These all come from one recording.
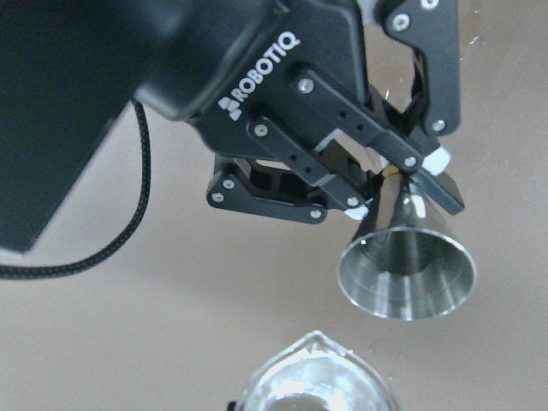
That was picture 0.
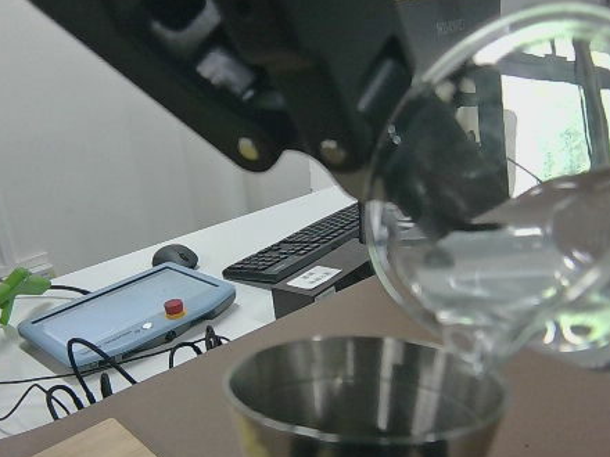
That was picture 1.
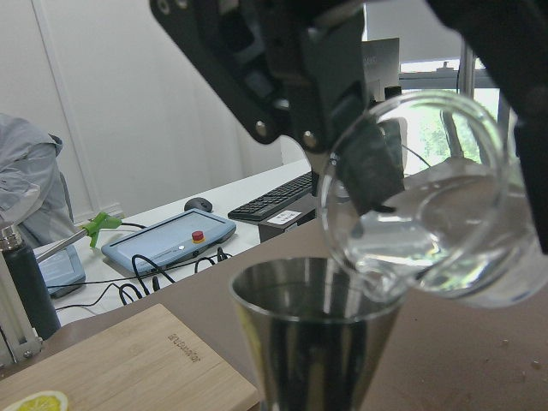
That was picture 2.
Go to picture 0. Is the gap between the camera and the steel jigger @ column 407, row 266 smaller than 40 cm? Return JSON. {"estimate": true}
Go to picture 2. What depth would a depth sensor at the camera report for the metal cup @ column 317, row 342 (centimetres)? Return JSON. {"estimate_cm": 8.8}
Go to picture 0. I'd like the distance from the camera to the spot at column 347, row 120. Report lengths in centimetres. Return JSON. {"estimate_cm": 15.1}
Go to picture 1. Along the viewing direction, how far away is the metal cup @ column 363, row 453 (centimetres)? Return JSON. {"estimate_cm": 8.8}
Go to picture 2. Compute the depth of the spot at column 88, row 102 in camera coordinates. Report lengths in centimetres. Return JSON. {"estimate_cm": 231.2}
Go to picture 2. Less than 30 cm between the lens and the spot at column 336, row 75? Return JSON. {"estimate": true}
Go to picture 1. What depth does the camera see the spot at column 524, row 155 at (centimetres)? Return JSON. {"estimate_cm": 11.4}
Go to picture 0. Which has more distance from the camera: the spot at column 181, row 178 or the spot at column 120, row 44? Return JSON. {"estimate": "spot at column 181, row 178"}
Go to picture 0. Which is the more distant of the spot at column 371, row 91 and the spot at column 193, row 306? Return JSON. {"estimate": "spot at column 193, row 306"}
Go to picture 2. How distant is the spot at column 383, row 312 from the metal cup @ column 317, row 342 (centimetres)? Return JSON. {"estimate_cm": 4.6}
